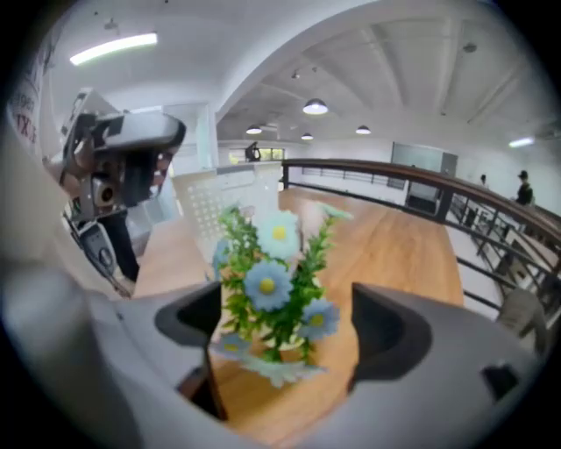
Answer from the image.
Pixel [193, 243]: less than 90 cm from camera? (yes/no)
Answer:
yes
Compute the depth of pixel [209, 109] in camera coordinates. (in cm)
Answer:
roughly 206.6 cm
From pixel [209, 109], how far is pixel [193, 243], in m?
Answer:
roughly 3.220 m
